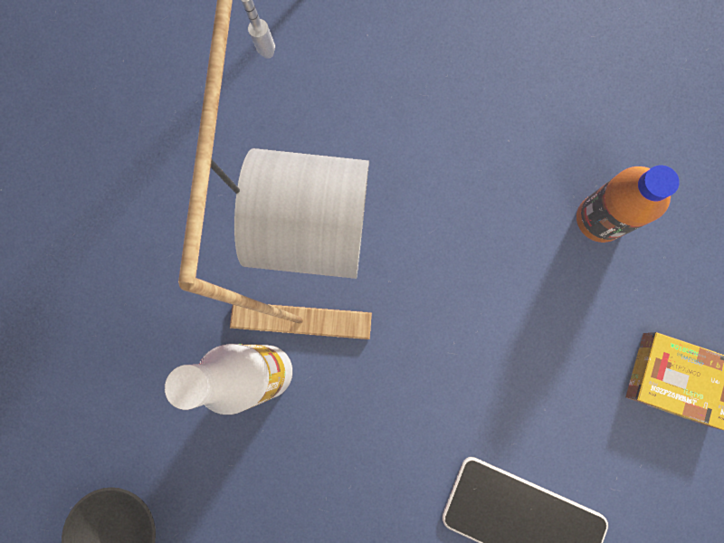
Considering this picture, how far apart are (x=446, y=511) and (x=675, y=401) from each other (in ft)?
0.866

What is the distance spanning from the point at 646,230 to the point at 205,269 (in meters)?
0.514

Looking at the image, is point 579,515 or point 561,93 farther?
point 561,93

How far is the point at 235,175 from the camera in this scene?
612 mm

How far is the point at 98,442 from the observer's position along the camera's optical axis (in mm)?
571

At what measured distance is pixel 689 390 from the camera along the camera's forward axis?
20.49 inches

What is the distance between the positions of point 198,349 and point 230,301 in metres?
0.300

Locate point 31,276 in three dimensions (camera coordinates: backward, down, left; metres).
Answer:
(-0.605, 0.006, 0.398)

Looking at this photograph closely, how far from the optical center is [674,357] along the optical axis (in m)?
0.526

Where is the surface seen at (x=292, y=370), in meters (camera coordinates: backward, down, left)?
(-0.572, 0.113, 0.079)

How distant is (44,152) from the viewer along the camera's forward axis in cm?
62.9

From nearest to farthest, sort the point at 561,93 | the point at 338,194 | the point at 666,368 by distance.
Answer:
1. the point at 338,194
2. the point at 666,368
3. the point at 561,93

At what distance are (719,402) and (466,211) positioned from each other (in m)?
0.327

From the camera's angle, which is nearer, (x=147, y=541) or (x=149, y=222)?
(x=147, y=541)

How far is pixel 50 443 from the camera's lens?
0.574 metres

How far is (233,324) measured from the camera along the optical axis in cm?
57.2

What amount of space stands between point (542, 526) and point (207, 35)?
0.697m

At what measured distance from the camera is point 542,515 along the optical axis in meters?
0.528

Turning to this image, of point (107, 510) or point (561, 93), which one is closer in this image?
point (107, 510)

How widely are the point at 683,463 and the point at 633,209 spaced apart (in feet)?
0.929

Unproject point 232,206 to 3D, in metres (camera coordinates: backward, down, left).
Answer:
(-0.606, -0.078, 0.156)

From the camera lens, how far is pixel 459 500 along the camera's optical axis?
21.05 inches

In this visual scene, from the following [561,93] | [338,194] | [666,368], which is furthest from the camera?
[561,93]
